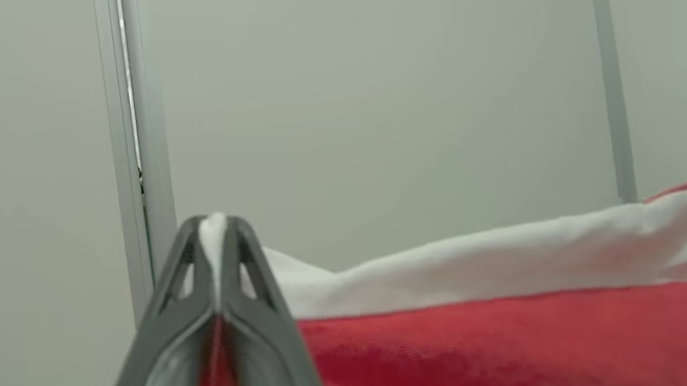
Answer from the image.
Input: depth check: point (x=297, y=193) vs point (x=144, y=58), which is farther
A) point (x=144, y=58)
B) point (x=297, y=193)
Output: B
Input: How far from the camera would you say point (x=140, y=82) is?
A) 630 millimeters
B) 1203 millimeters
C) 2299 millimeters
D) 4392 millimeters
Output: A
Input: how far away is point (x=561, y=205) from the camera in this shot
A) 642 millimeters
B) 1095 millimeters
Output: B
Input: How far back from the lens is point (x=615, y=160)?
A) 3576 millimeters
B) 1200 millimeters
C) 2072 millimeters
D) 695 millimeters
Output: B
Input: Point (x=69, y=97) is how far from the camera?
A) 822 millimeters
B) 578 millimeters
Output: B
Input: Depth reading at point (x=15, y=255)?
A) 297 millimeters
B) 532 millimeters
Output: B
